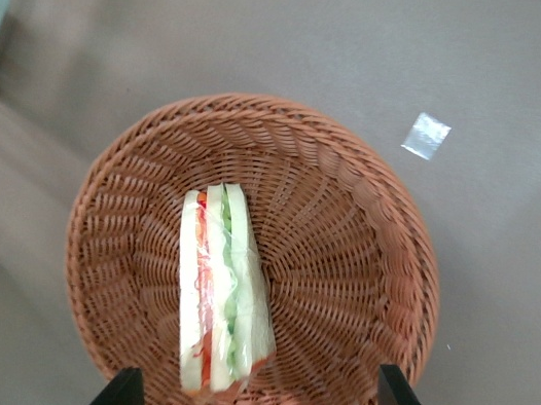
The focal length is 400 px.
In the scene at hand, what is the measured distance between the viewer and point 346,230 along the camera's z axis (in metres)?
0.322

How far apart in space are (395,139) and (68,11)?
0.982 feet

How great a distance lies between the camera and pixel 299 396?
34.3cm

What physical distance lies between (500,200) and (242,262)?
0.678ft

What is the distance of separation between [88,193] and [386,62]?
9.89 inches

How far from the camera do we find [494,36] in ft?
0.957

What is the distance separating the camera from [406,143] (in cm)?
31.4

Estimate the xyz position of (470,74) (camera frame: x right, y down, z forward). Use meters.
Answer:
(0.151, -0.096, 0.298)

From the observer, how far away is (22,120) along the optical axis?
385 mm

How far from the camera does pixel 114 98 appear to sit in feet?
1.190

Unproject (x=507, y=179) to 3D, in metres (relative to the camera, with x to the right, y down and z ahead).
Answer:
(0.184, -0.018, 0.302)

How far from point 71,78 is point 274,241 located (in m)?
0.232

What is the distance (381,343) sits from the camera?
1.008 feet

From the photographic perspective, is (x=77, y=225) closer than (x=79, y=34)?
Yes

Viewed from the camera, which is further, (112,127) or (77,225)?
(112,127)

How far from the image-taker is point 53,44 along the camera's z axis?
368mm

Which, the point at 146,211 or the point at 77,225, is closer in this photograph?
the point at 77,225

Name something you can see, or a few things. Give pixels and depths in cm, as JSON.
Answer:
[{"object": "reddish-brown woven basket", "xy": [356, 230], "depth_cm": 31.9}, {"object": "sandwich", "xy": [220, 287], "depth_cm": 26.4}]
